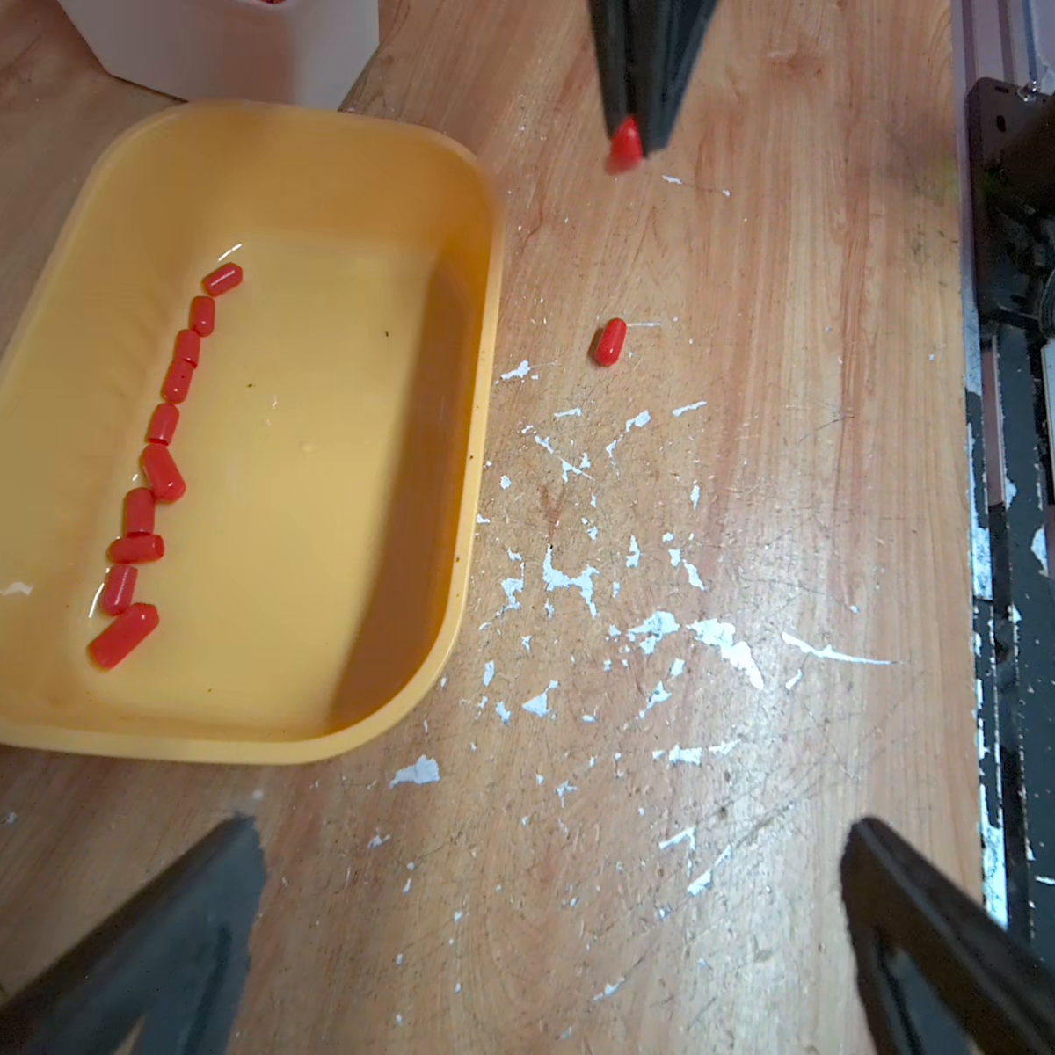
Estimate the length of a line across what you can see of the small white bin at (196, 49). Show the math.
Actual span ~ 14.9 cm
Opposite edges: (95, 54), (372, 54)
Apparent span = 372 - 95 = 277 px
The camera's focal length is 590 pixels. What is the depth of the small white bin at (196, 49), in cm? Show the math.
Depth = focal length * actual span / apparent span = 590 * 14.9 / 277 = 31.7 cm
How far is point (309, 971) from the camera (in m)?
0.202
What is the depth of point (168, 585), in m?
0.241
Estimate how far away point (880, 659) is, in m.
0.261
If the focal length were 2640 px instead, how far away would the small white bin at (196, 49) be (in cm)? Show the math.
Depth = focal length * actual span / apparent span = 2640 * 14.9 / 277 = 142.0 cm
